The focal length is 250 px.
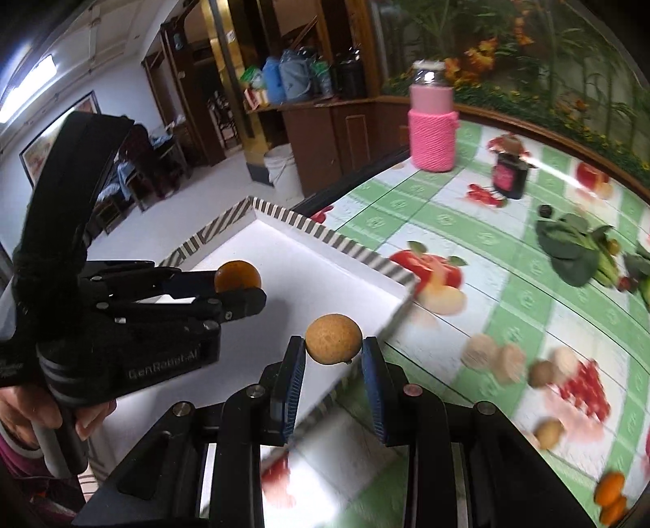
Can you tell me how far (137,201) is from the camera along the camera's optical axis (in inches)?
102.44

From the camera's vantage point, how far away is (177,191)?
2743 mm

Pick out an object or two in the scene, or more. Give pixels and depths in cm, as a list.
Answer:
- tan round fruit [333, 339]: 11.4 cm
- orange [238, 276]: 16.3 cm

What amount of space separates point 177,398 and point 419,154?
1.493 ft

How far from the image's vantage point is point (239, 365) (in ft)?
0.622

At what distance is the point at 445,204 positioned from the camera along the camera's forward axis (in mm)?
301

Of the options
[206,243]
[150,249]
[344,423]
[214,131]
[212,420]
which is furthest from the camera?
[214,131]

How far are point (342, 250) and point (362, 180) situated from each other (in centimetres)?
18.6

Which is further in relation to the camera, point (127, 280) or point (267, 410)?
point (127, 280)

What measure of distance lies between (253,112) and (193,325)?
77.25 inches

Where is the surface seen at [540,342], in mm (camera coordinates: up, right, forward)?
(-55, 183, 157)

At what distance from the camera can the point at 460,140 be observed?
0.417 metres

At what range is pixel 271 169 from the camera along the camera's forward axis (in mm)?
1742

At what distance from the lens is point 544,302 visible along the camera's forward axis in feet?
0.588

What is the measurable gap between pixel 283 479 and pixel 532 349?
0.723ft

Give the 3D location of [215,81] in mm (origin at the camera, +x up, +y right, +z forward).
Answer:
(3566, -2094, 3050)

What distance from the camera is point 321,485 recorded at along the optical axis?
0.124 metres

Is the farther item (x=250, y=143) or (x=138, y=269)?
(x=250, y=143)
